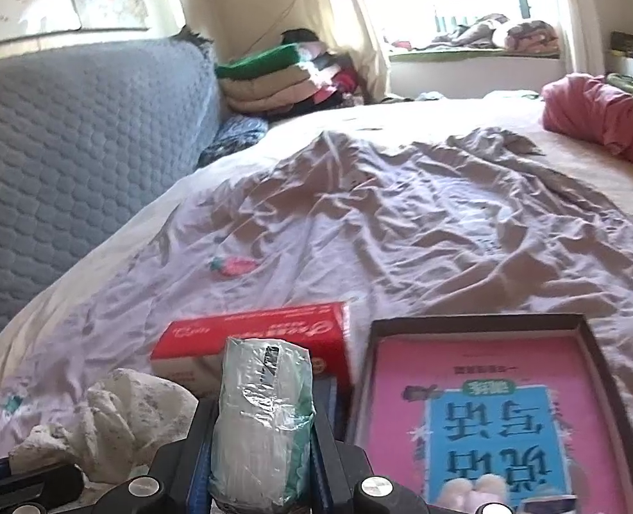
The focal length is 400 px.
Prompt: How far away from the viewer does the pink book at 496,408 sit? Answer in cm.
Response: Depth: 29.4 cm.

Prompt: From the viewpoint of this shot, is the tissue pack at 262,421 under 20 cm away? (Y/N)
Response: Y

Prompt: depth check: the point at 397,147 beyond the point at 402,88? (Y/N)
Response: N

Prompt: Is the point at 369,52 more in the foreground than the point at 379,486? (Y/N)
Response: N

Prompt: Work out how far the point at 62,19 is from the camera's viewpoint. Answer in cm.
Response: About 105.0 cm from the camera.

Prompt: The point at 152,259 — depth? Answer in cm.
Response: 67.3 cm or so.

Prompt: How far does the point at 590,356 lie from the point of view of this shot? Answer in cm.
Response: 30.2 cm or so.

Prompt: Please determine how far apart the pink book at 496,408 and the tissue pack at 262,421 are. Answer in cm.
Response: Roughly 27.4 cm.

